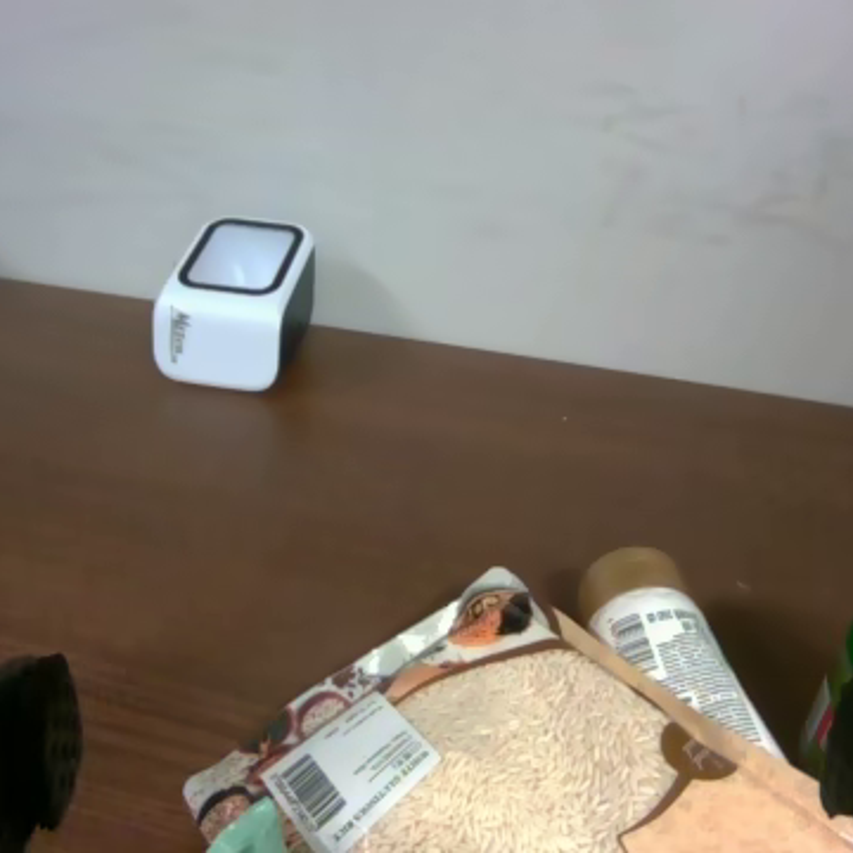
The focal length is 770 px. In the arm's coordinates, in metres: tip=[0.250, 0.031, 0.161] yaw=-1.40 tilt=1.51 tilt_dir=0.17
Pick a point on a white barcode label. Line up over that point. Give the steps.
White barcode label: pixel (361, 761)
Going straight down, the gripper lands: below the picture
Offset right in the picture ~ -0.017 m
Offset up in the picture ~ 0.107 m
Picture right, in the arm's axes = (cos(yaw), sin(yaw)) = (cos(-1.40), sin(-1.40)) = (0.170, -0.985)
Picture up, in the arm's axes = (-sin(yaw), cos(yaw)) = (0.985, 0.170)
Move = offset right * picture right + offset up * picture up = -0.017 * (0.170, -0.985) + 0.107 * (0.985, 0.170) = (0.103, 0.035) m
Goal = tip + move = (0.250, 0.031) + (0.103, 0.035) = (0.353, 0.066) m
Length of the move = sqrt(0.103**2 + 0.035**2) = 0.109 m
Lined up already (within 0.02 m)? 0.109 >= 0.02, so no
